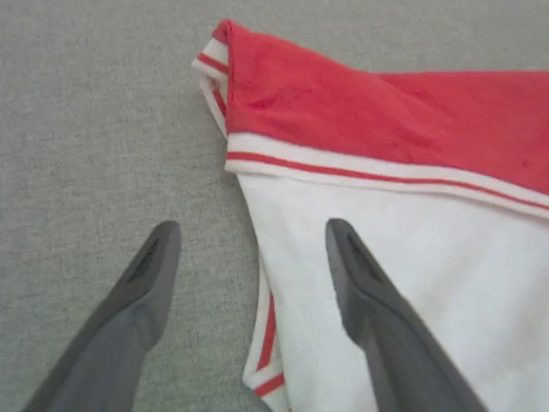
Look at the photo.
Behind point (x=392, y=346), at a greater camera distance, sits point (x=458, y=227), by 4.0 inches.
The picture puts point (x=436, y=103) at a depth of 8.2 inches.
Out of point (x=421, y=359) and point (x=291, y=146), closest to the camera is point (x=421, y=359).
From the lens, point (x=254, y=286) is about 5.9 inches away.
